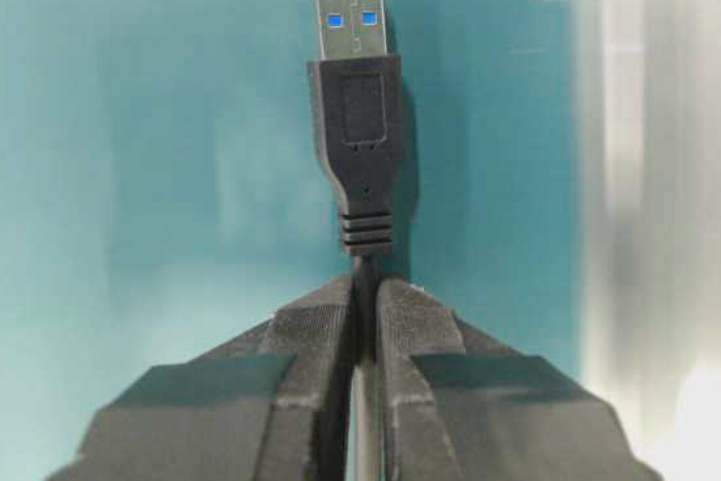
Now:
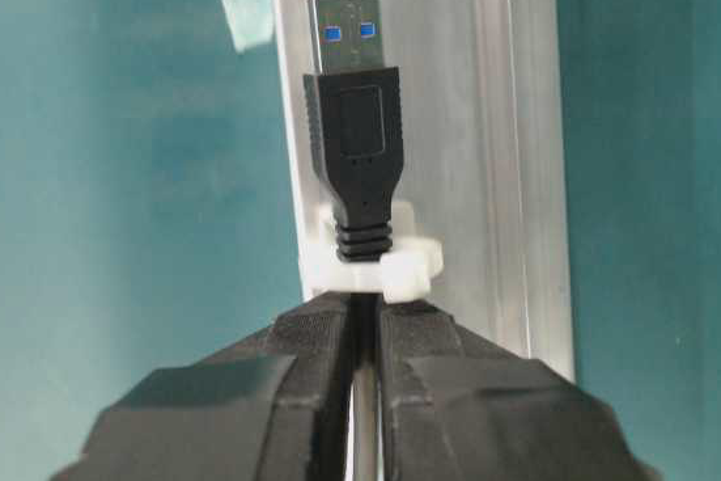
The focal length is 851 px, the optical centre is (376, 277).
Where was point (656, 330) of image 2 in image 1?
out of view
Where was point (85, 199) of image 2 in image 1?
out of view
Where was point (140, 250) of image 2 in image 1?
out of view
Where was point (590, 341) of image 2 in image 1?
out of view
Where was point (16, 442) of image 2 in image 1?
out of view
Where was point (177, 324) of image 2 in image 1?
out of view
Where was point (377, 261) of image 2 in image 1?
moved
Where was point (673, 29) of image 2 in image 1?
out of view
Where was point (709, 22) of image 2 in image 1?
out of view
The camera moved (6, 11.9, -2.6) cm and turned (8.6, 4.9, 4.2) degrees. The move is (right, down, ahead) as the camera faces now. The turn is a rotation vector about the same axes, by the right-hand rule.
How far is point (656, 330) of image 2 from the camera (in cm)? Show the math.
Same point in image 1: out of view, so can't triangulate
Estimated depth ≈ 22.2 cm
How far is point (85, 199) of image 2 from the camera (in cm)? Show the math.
Same point in image 1: out of view, so can't triangulate
Estimated depth ≈ 20.0 cm
